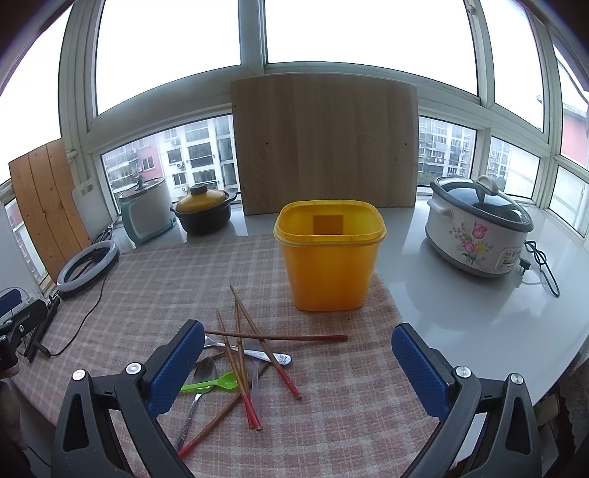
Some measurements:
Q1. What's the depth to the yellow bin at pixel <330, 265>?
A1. 27.9 centimeters

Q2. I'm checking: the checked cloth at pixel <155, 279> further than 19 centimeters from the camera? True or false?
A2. True

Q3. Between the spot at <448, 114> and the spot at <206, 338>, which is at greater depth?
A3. The spot at <448, 114>

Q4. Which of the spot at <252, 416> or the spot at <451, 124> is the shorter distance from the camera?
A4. The spot at <252, 416>

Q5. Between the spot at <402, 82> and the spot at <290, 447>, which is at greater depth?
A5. The spot at <402, 82>

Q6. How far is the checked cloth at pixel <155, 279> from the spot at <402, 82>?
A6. 84.7 centimeters

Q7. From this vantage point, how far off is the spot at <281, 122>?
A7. 53.3 centimeters

